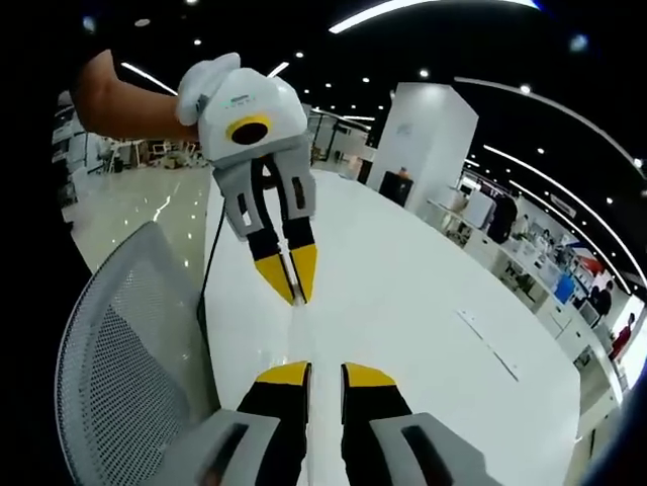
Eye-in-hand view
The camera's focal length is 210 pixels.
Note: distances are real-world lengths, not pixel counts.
The estimated distance from pixel (x=479, y=145) to pixel (x=239, y=381) is 559.4 cm.
The estimated distance from pixel (x=382, y=212) to pixel (x=491, y=257) is 171.6 cm.
The estimated distance from pixel (x=384, y=265) to pixel (x=286, y=190) is 48.1 cm.
The distance between the camera and pixel (x=178, y=301) comes out to 27.5 cm.
Comparing pixel (x=479, y=145) with pixel (x=491, y=257), the object at greater depth is pixel (x=479, y=145).
From where the picture was taken, pixel (x=239, y=381) is about 23.0 cm away.
The estimated depth of pixel (x=384, y=265) from the camera is 59.5 cm.
Of pixel (x=286, y=190) and pixel (x=382, y=212), the shallower in depth is pixel (x=286, y=190).
